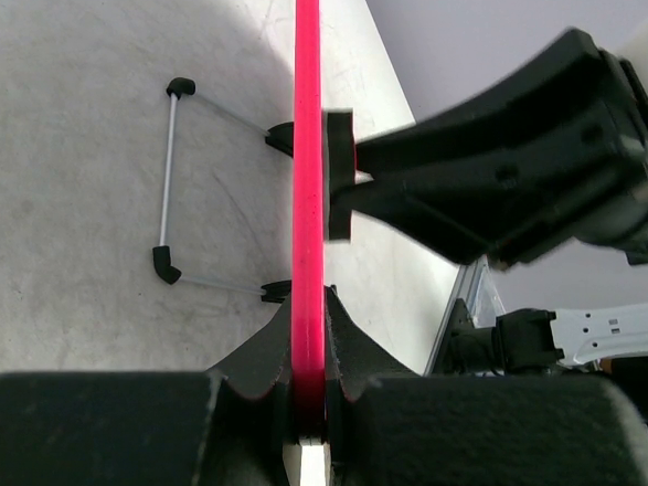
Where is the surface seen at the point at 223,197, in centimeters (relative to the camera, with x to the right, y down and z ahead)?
(-7.9, -3.6, 34.0)

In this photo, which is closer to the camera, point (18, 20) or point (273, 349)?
point (273, 349)

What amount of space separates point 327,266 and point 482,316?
478 millimetres

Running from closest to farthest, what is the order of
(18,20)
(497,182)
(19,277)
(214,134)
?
(497,182) < (19,277) < (18,20) < (214,134)

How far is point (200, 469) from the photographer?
0.110ft

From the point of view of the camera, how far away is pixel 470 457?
0.03 m

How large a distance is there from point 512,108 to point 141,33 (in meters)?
0.26

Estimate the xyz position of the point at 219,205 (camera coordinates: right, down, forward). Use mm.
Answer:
(-81, -28, 333)

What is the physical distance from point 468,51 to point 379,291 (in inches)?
18.27

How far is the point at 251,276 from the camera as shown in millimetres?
343

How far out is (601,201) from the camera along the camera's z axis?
0.17m

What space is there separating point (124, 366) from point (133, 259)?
0.06 m

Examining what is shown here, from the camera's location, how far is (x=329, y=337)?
0.322 ft

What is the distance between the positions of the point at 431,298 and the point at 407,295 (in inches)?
3.09

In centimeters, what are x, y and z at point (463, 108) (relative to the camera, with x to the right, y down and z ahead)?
(6.7, -6.4, 20.9)

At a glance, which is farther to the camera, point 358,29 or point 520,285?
point 520,285

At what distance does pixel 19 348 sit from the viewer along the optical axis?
0.669ft

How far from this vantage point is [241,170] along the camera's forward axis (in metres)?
0.36

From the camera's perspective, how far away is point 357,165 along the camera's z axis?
226mm

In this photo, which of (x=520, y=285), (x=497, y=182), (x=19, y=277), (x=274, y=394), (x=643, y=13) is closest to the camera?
(x=274, y=394)

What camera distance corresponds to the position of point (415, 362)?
1.774 ft

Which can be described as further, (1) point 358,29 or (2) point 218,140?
(1) point 358,29

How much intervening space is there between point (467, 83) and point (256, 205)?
0.54m
